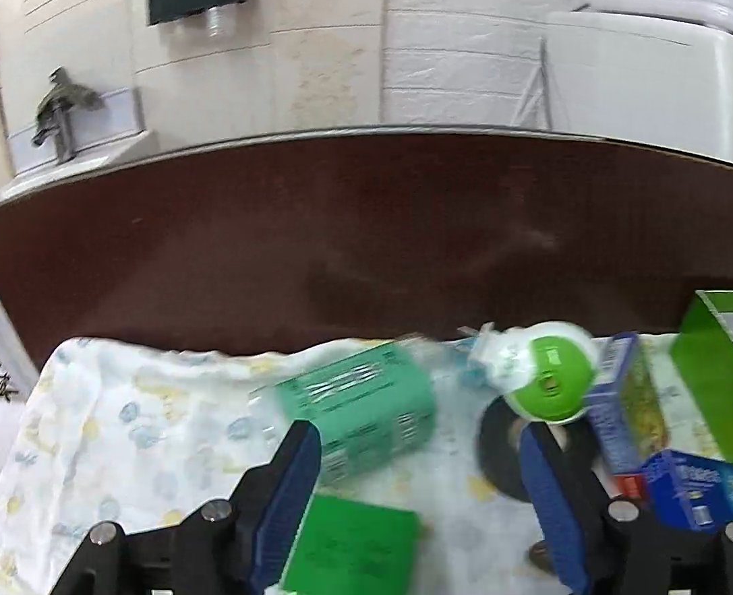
Is the distance from the camera to the spot at (411,86) greater than the distance to the printed cloth near (154,424)? -> Yes.
Is the black tape roll near (505,457) in front of the green flat packet near (357,558), as seen from the camera? -> No.
When you look at this picture and think about how far things are from the camera, which would you say is nearer, the spot at (250,379) or the teal carton near (357,410)? Reply in plain English. -> The nearer one is the teal carton near (357,410).
From where this photo was taken, how far away is the spot at (586,581)? Round it. Reply in plain English. -> I'd estimate 5 cm.
